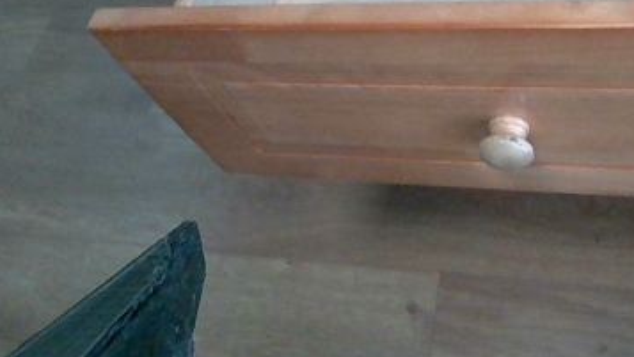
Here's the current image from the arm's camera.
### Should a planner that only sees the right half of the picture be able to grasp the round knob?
yes

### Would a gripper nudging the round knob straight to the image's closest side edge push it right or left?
right

